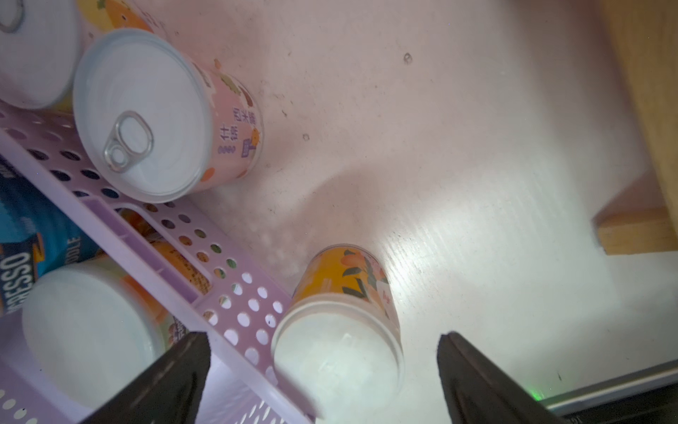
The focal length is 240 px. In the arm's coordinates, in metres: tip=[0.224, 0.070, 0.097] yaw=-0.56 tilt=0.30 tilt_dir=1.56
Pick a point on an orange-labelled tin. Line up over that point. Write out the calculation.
Orange-labelled tin: pixel (341, 330)
Going straight down, the gripper lands at: (334, 321)
Error right in the image ≈ 0.003 m
Error up in the image ≈ -0.005 m
Image right, in the arm's axes = (cos(yaw), sin(yaw)) = (cos(-0.56), sin(-0.56)) = (0.847, -0.531)
Image up, in the arm's axes = (-sin(yaw), cos(yaw)) = (0.531, 0.847)
Move = error right × image right + error up × image up = 0.003 × (0.847, -0.531) + (-0.005) × (0.531, 0.847) = (0.000, -0.006) m
Target = tip + move = (0.224, 0.070) + (0.000, -0.006) = (0.224, 0.064) m
Length of the move = √(0.000² + (-0.006)²) = 0.006 m
Already lined up (within 0.02 m)? 0.006 < 0.02, so yes
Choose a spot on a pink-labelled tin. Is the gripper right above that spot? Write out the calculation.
Pink-labelled tin: pixel (147, 117)
Going straight down, the gripper lands at: (334, 321)
Error right in the image ≈ -0.098 m
Error up in the image ≈ 0.087 m
Image right, in the arm's axes = (cos(yaw), sin(yaw)) = (cos(-0.56), sin(-0.56)) = (0.847, -0.531)
Image up, in the arm's axes = (-sin(yaw), cos(yaw)) = (0.531, 0.847)
Move = error right × image right + error up × image up = -0.098 × (0.847, -0.531) + 0.087 × (0.531, 0.847) = (-0.037, 0.126) m
Target = tip + move = (0.224, 0.070) + (-0.037, 0.126) = (0.187, 0.196) m
Length of the move = √((-0.037)² + 0.126²) = 0.131 m
Lined up (within 0.02 m)? 0.131 ≥ 0.02, so no
